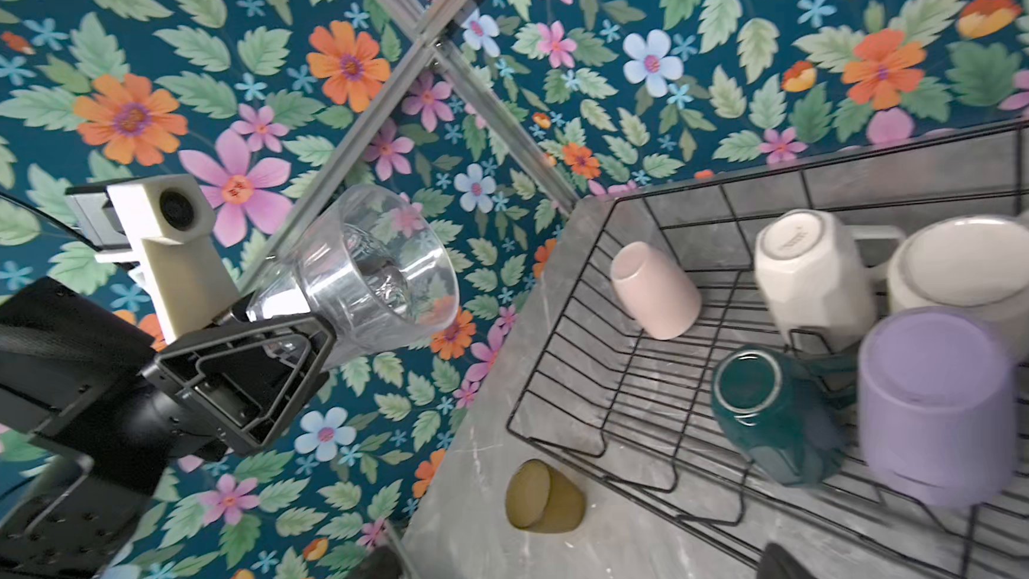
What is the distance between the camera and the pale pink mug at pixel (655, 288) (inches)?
17.7 in

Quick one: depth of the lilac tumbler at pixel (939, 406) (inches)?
7.9 in

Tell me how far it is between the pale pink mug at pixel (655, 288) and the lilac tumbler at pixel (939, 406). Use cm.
27.6 cm

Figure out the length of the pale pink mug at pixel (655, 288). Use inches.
4.9 in

